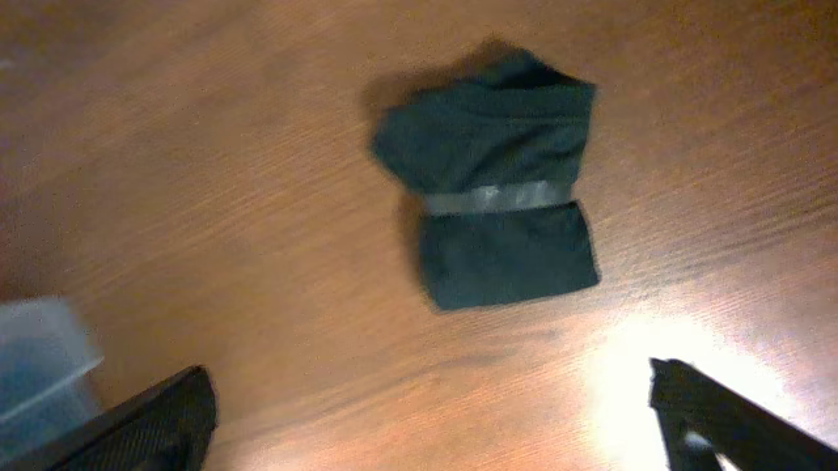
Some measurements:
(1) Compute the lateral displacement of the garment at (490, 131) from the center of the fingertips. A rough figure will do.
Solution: 5 cm right, approximately.
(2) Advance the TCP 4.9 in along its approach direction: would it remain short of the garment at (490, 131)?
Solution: yes
